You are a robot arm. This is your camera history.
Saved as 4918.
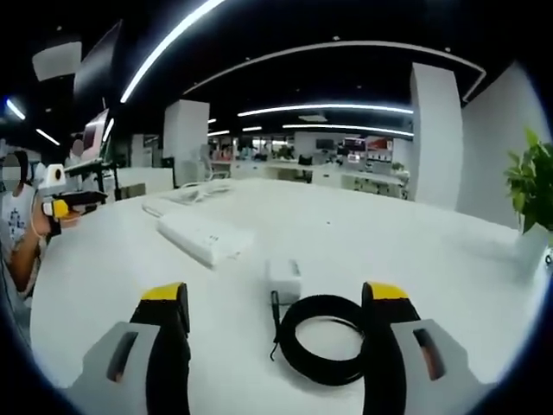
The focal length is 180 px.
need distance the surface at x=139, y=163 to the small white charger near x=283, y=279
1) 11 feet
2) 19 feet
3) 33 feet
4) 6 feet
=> 2
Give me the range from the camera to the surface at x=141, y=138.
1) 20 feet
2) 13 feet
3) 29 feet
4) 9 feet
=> 2
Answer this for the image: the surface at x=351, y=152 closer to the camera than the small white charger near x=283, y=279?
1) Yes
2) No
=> 2
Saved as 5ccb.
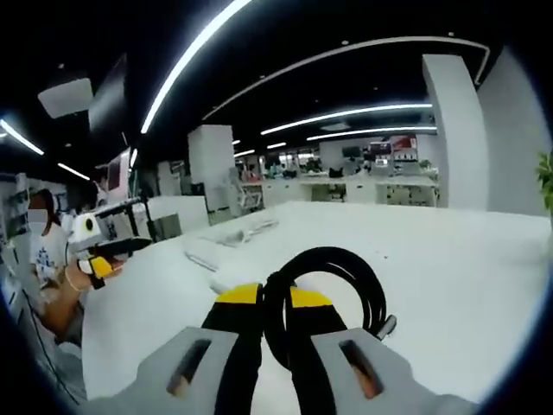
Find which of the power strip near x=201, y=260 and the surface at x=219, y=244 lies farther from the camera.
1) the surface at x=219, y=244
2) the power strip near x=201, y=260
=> 1
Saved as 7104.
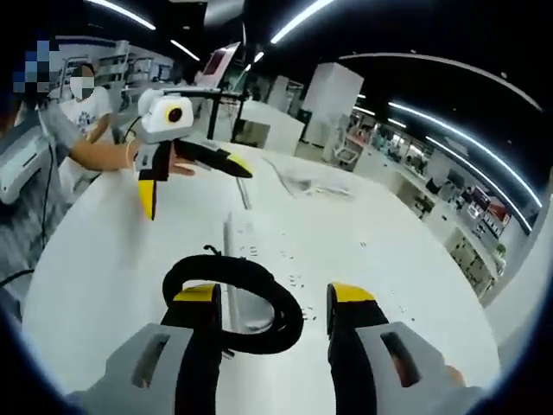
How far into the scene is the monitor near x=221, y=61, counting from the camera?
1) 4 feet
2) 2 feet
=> 2
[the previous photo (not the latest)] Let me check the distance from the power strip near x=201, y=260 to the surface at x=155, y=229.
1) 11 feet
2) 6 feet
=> 2
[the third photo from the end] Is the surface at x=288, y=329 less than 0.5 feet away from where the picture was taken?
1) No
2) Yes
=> 2
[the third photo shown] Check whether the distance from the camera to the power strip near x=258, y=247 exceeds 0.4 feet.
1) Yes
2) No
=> 1
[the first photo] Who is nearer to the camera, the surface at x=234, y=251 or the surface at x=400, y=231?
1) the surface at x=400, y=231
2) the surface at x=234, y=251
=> 2
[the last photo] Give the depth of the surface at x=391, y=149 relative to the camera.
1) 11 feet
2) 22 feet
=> 1
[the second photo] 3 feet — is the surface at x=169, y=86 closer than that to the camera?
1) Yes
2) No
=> 2
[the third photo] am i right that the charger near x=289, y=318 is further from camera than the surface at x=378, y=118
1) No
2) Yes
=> 1
